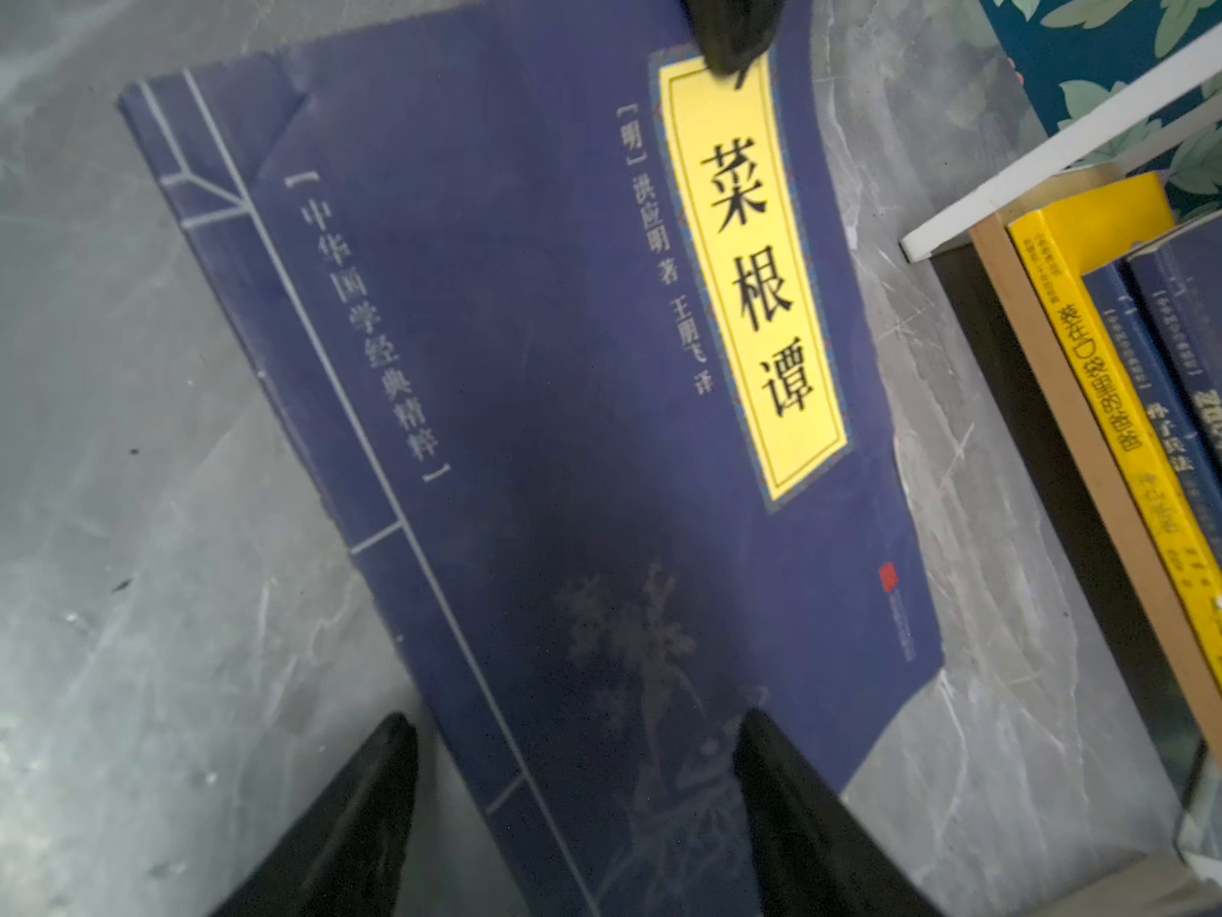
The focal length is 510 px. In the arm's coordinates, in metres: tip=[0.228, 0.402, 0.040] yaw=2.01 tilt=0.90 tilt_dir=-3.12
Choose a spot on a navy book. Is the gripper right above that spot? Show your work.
Navy book: pixel (559, 398)
Going straight down, the gripper lands at: (556, 736)
Gap right in the image ≈ -0.007 m
Gap up in the image ≈ 0.058 m
Image right, in the arm's axes = (cos(yaw), sin(yaw)) = (cos(2.01), sin(2.01)) = (-0.425, 0.905)
Image up, in the arm's axes = (-sin(yaw), cos(yaw)) = (-0.905, -0.425)
Move = gap right × image right + gap up × image up = -0.007 × (-0.425, 0.905) + 0.058 × (-0.905, -0.425) = (-0.050, -0.031) m
Target = tip + move = (0.228, 0.402) + (-0.050, -0.031) = (0.178, 0.371) m
Length of the move = √((-0.050)² + (-0.031)²) = 0.059 m
Lined up (within 0.02 m)? 0.059 ≥ 0.02, so no
